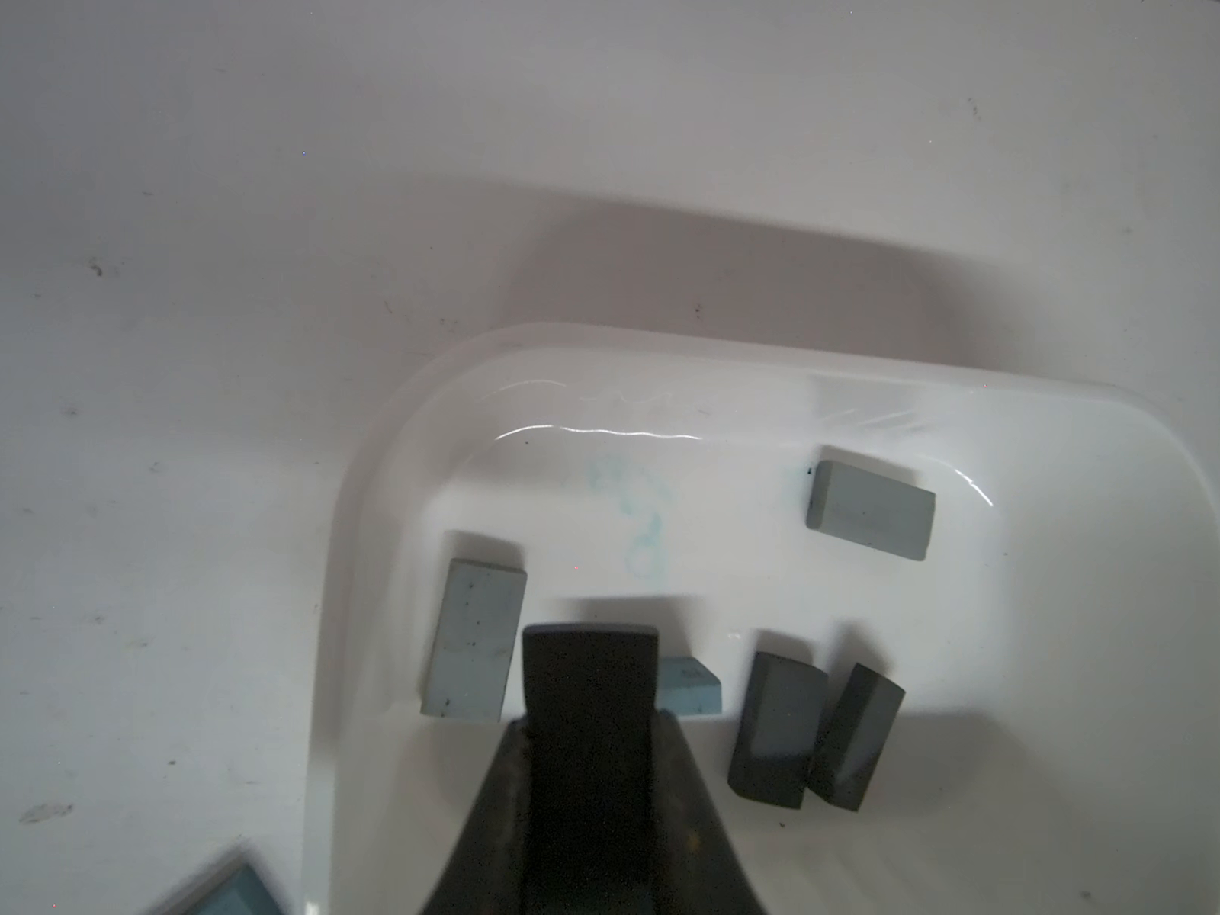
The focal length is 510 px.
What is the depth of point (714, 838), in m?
0.066
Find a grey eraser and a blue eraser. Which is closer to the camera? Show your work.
Grey eraser: at (871, 509), depth ≈ 18.7 cm
Blue eraser: at (688, 688), depth ≈ 15.7 cm
Depths: 15.7 < 18.7
Answer: blue eraser
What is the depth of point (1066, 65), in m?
0.225
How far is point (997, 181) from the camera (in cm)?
21.6
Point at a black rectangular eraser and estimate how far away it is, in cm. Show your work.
Location: (784, 700)
Edges: (740, 721), (815, 739)
Apparent span = sqrt((815 - 740)^2 + (739 - 721)^2) = 77 px
Real span ≈ 2.7 cm
Distance = focal length * real span / apparent span = 510 * 2.7 / 77 = 17.9 cm
